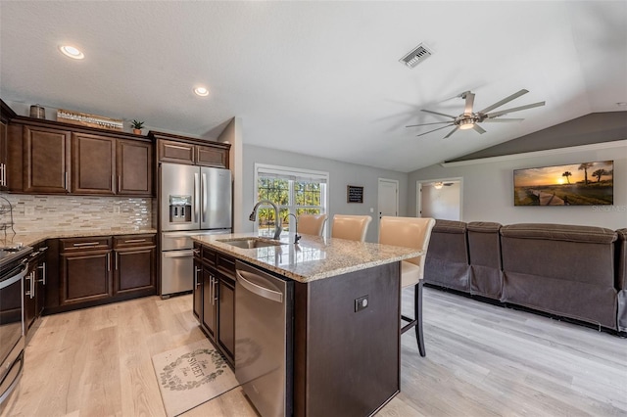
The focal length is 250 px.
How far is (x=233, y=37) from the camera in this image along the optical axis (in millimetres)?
2283

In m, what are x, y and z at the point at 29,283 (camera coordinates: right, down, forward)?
(-2.51, 0.66, 2.24)

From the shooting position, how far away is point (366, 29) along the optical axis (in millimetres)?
2348

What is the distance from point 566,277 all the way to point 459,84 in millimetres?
2583

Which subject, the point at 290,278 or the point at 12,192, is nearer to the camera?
the point at 290,278

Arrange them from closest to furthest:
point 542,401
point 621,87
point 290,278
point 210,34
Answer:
point 290,278 → point 542,401 → point 210,34 → point 621,87

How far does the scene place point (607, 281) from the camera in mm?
2297

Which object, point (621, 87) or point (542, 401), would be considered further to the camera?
point (621, 87)

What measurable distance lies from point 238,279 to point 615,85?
5.82m

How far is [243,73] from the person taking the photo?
9.06 ft

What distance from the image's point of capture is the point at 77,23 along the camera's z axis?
2016 millimetres

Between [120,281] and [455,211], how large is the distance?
733 centimetres

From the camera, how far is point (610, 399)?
5.08 feet

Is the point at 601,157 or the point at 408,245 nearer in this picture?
the point at 408,245

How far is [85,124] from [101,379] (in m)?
2.80

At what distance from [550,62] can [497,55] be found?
87 centimetres

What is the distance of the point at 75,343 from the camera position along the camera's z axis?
2170mm

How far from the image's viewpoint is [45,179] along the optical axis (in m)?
2.80

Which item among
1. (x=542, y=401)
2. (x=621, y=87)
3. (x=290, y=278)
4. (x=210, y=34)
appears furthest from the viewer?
(x=621, y=87)

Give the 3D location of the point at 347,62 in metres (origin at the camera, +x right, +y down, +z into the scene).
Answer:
(0.37, -1.59, 2.76)

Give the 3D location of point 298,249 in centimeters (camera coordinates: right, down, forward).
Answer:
(-11, 28, 176)

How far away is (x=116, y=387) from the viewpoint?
1649mm

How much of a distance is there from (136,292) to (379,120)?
434 centimetres
